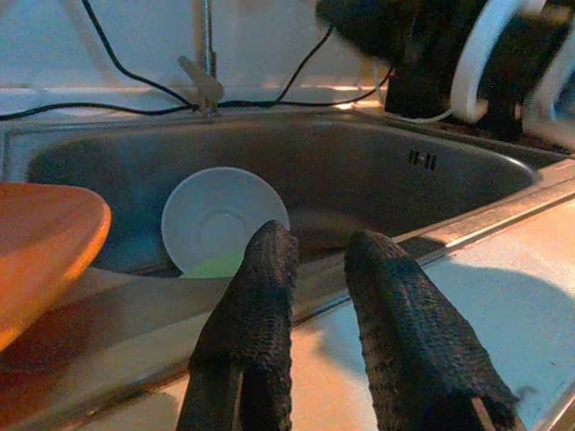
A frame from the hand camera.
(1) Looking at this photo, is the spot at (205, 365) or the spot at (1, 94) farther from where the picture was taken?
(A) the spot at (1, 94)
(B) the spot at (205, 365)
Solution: (A) the spot at (1, 94)
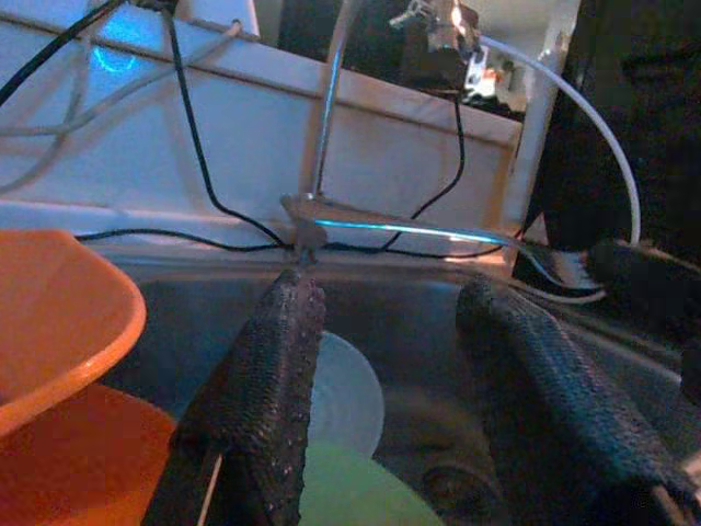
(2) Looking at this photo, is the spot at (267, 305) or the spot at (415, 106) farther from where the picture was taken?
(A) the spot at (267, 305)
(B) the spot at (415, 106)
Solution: (B) the spot at (415, 106)
